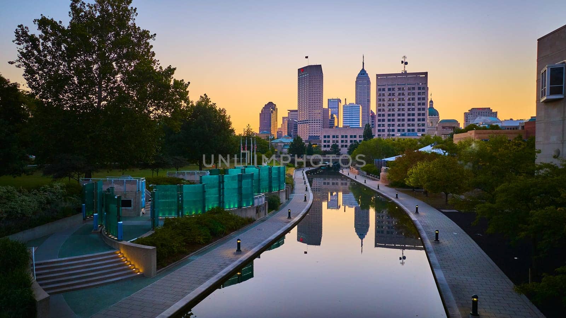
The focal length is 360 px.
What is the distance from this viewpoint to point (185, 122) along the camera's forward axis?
5106cm

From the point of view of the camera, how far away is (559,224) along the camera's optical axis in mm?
11086

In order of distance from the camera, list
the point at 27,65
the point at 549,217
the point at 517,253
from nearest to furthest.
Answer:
the point at 549,217
the point at 517,253
the point at 27,65

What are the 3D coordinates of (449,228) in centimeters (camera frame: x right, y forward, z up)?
(1123, 2419, -467)

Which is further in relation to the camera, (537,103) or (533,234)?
(537,103)

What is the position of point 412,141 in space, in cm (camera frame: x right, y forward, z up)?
(2864, 7938, 383)

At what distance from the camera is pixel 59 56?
2736 cm

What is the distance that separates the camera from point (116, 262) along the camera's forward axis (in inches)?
585

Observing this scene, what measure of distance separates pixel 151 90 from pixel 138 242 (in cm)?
1703

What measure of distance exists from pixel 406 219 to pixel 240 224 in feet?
47.3

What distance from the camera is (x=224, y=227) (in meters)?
21.0

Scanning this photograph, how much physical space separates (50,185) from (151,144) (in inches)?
391

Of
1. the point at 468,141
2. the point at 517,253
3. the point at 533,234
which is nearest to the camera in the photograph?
the point at 533,234

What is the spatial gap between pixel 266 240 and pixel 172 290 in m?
8.21

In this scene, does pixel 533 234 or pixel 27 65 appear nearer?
pixel 533 234

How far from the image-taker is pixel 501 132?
51500 mm

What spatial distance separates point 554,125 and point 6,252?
28519mm

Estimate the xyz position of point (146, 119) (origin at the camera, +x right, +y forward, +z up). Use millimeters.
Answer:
(-11238, 29531, 3257)

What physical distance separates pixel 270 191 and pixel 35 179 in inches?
881

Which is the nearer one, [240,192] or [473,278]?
[473,278]

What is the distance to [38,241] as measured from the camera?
57.3 feet

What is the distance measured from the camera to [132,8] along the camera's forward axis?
98.3 ft

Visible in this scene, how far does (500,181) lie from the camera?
18547 millimetres
